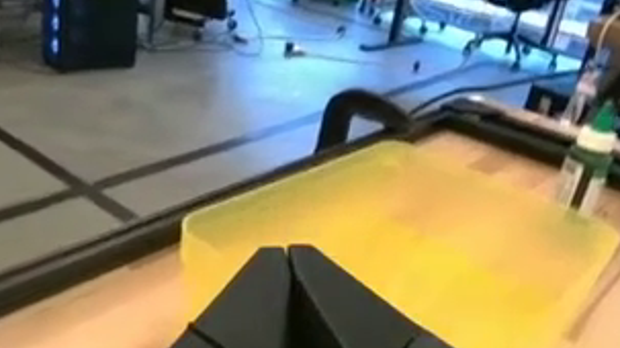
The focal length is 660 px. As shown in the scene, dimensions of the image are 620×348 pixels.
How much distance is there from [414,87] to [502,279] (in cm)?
364.9

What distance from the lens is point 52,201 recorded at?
7.153ft

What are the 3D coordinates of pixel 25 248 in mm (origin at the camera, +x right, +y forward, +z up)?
(-849, 1895, -223)

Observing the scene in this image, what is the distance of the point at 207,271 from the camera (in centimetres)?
37.3

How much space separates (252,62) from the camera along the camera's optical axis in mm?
4119

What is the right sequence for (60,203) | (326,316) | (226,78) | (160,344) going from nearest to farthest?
(326,316)
(160,344)
(60,203)
(226,78)

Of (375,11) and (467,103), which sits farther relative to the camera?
(375,11)

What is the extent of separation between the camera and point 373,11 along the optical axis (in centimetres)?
521.0

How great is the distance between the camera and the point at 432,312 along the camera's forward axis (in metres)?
0.462

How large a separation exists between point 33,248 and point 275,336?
2.013 m

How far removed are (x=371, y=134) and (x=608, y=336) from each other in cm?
33.2

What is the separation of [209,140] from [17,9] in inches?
88.55

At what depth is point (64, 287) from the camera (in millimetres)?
405

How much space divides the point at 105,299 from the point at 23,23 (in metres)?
4.310

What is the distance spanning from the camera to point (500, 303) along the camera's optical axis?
1.606 ft

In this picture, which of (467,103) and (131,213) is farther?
(131,213)

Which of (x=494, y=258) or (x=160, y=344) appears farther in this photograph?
(x=494, y=258)

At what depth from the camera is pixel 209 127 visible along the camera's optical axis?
3046mm

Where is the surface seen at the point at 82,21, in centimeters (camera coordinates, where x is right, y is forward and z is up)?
(-124.3, 349.0, 83.5)

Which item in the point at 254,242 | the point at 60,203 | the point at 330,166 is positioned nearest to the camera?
the point at 254,242

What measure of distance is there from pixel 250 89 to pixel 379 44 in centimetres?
151.3

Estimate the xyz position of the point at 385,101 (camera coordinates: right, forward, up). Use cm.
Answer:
(8.1, 74.3, 8.0)

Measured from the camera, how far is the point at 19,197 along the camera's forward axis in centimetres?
215.6
